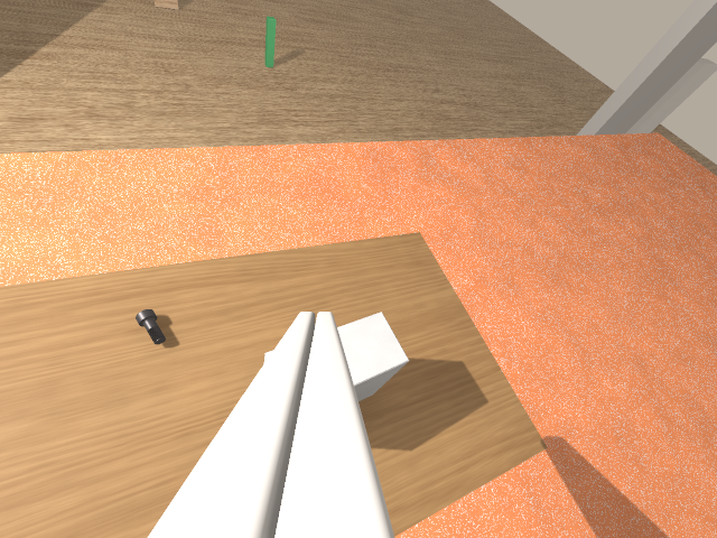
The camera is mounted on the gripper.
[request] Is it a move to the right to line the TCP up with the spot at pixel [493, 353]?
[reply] yes
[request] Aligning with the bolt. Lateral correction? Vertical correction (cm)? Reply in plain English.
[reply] Needs 17 centimetres left and 9 centimetres down to point at the bolt.
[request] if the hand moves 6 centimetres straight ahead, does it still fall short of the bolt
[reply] yes
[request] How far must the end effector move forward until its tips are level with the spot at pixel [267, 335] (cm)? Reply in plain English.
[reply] Something like 17 centimetres.
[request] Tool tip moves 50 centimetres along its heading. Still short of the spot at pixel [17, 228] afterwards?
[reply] no
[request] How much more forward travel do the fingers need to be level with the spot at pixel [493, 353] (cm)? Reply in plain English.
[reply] About 20 centimetres.
